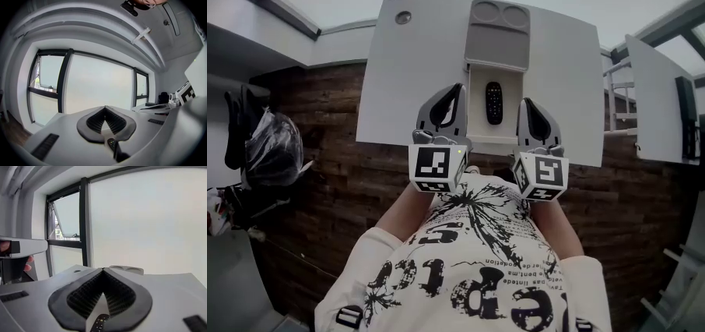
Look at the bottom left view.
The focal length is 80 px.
### Measure the straight-line distance from the spot at (x=90, y=199) to the spot at (x=56, y=271). [centimetres]
approximately 139.5 cm

### Who's farther from the camera here, the spot at (x=140, y=189) or the spot at (x=153, y=272)?
the spot at (x=153, y=272)

### Tell me the distance from the camera to the spot at (x=56, y=271). [centimetres]
approximately 152.0 cm

### Estimate depth: the spot at (x=128, y=200). [centimetres]
approximately 77.1 cm

### Between the spot at (x=140, y=189) and the spot at (x=147, y=218), how far is it? [centimetres]
approximately 32.3 cm

### What's the z-distance of the spot at (x=118, y=213) from the camera? [centimetres]
approximately 84.8 cm

